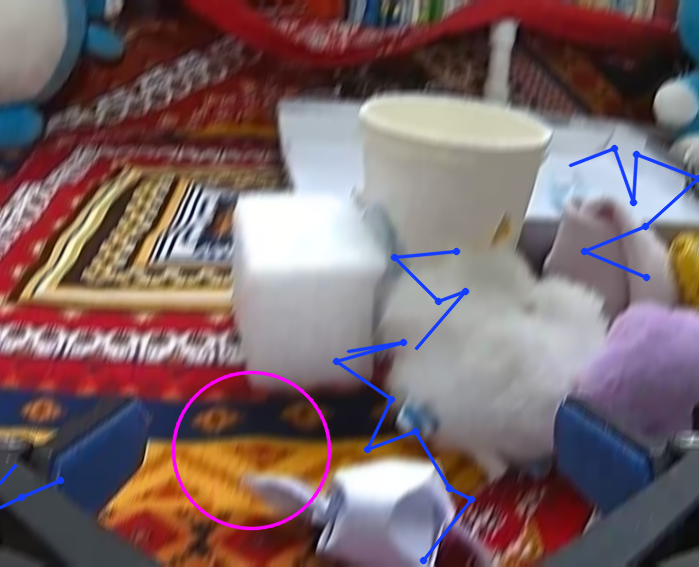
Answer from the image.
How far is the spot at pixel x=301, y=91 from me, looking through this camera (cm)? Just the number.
57.5
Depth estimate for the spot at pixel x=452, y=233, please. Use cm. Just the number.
23.7
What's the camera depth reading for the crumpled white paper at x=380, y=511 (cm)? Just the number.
15.5
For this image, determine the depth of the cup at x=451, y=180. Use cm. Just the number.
22.7
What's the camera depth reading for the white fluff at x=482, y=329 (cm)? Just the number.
21.0
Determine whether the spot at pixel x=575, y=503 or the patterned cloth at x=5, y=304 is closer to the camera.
spot at pixel x=575, y=503
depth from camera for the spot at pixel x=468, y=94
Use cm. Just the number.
61.3
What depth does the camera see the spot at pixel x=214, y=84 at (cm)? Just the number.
56.6
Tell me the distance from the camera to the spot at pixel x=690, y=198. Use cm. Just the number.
43.7
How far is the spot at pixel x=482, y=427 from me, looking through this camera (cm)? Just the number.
20.3
